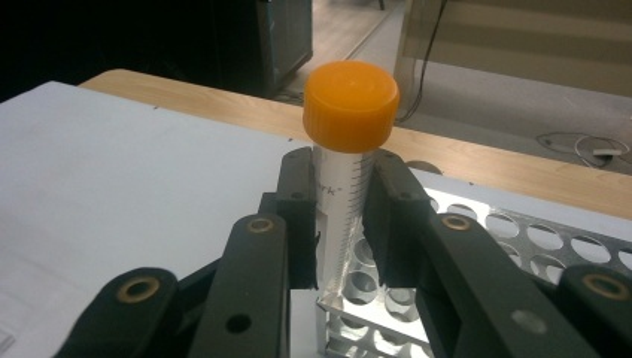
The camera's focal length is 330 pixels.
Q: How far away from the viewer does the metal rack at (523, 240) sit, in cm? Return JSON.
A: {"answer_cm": 18.6}
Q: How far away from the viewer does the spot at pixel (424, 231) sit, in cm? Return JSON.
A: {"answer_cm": 7.6}
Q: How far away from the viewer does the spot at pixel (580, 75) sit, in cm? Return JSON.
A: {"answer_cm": 116.8}
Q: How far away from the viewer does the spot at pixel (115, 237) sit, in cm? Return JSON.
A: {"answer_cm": 27.8}
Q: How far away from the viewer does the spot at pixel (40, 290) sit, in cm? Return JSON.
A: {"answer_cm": 24.3}
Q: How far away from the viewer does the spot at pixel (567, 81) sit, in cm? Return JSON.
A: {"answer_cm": 119.8}
